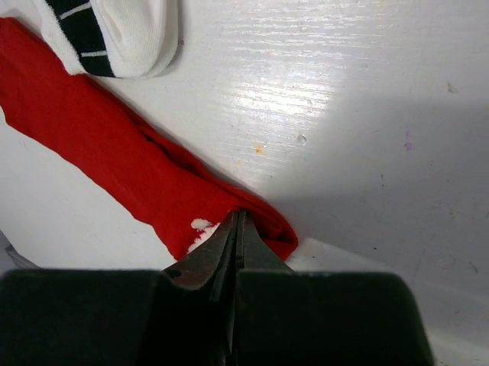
How far left/right must the TCP travel to sit in line with the red sock? A rough figure will do. Say it as you would aloud.
left by one hundred five millimetres

What's the forward offset of the red sock from the fingertips along the tool axis? A rough figure will do. Say it as you would aloud.
sixty-three millimetres

